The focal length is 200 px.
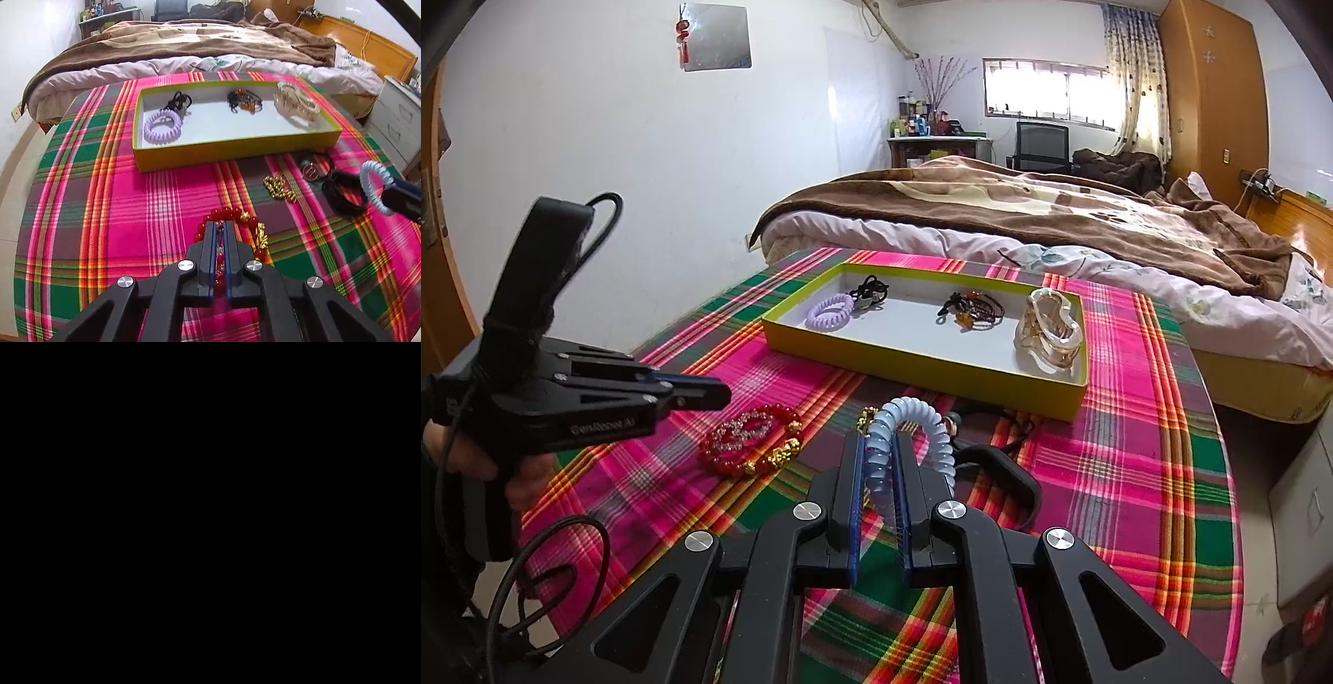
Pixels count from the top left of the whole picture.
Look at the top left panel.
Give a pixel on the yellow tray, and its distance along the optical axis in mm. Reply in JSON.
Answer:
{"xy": [236, 147], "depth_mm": 211}

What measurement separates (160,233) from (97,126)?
0.681 feet

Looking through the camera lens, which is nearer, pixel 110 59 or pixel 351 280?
pixel 351 280

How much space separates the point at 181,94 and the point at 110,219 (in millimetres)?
197

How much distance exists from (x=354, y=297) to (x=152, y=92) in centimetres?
37.4

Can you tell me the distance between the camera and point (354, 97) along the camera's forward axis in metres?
0.784

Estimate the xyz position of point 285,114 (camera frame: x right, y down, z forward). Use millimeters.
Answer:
(121, -93, 293)

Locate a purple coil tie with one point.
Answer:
[163,126]

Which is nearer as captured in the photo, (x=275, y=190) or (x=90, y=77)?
(x=275, y=190)

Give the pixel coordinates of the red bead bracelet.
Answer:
[223, 215]

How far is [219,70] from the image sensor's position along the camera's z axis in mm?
625

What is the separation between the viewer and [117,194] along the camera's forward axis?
18.7 cm

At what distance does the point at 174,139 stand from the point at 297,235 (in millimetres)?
181

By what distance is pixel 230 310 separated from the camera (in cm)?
12.1

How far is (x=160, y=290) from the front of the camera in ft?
0.208

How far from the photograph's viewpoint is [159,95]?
0.950 feet

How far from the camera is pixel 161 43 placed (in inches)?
31.18

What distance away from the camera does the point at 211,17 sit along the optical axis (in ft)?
6.011

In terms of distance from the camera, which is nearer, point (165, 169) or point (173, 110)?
point (165, 169)

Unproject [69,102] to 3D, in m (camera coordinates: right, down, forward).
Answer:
(-0.530, -0.255, 0.557)
